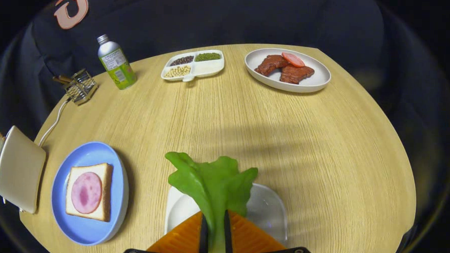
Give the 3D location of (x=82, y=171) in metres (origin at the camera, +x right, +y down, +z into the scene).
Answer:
(-0.250, 0.081, 0.199)

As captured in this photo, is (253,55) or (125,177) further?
(253,55)

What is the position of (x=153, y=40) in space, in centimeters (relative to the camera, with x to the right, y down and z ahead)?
(-28.5, -42.6, 55.4)

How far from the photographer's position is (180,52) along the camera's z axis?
0.553m

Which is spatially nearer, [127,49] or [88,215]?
[88,215]

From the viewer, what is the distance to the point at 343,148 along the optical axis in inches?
8.77

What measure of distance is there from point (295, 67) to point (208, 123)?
0.260 metres

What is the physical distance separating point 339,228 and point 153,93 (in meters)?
0.471

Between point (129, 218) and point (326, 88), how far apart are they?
0.485 m

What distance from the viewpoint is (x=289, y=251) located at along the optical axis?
0.057m

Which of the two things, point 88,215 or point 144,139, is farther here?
point 144,139

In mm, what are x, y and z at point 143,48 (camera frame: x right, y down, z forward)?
(-343, -404, 584)

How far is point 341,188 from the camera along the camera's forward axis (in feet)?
0.590

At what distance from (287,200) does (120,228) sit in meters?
0.241

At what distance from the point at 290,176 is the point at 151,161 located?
0.210m

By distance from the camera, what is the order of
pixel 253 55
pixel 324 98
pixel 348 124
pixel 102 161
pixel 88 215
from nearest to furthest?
1. pixel 88 215
2. pixel 102 161
3. pixel 348 124
4. pixel 324 98
5. pixel 253 55

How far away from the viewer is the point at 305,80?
1.125 ft

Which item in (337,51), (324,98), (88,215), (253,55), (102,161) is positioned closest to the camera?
(88,215)

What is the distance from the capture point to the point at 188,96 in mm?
339

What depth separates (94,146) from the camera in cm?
23.3

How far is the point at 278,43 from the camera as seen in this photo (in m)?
0.569

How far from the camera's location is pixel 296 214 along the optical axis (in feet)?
0.540

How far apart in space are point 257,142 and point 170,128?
15.1 cm
